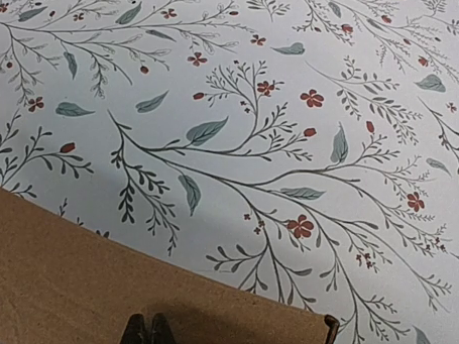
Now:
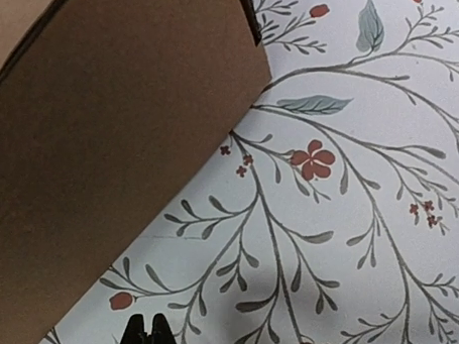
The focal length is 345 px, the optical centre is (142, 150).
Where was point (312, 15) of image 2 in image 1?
[305, 135]
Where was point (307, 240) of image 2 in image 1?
[296, 274]
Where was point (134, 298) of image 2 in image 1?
hidden
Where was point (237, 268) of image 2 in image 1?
[254, 291]
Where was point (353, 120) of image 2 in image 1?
[325, 204]
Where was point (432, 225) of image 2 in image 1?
[369, 267]
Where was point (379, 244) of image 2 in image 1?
[338, 277]
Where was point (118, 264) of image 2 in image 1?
hidden
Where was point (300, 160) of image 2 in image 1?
[292, 226]
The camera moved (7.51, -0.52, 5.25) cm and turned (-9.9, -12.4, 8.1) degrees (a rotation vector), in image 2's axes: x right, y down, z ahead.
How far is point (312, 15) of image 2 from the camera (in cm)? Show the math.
Same point in image 1: (305, 135)
Lens distortion: too large to triangulate
Depth by eye ≈ 12.8 cm
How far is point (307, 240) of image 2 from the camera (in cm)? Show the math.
Same point in image 1: (296, 274)
Lens distortion: too large to triangulate
Depth by eye ≈ 10.8 cm
